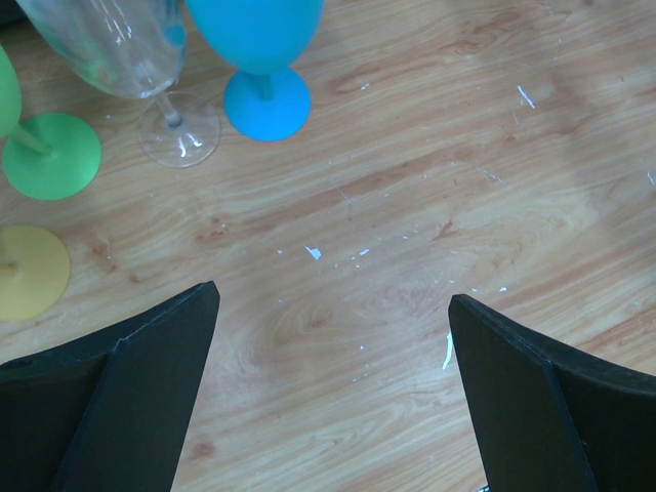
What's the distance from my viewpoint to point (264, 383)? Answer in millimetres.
312 millimetres

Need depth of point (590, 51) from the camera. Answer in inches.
15.6 inches

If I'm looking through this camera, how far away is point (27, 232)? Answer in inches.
12.2 inches

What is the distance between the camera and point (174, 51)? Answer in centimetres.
21.9 centimetres

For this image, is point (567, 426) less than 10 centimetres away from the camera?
Yes

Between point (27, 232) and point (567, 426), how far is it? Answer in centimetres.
37.2 centimetres

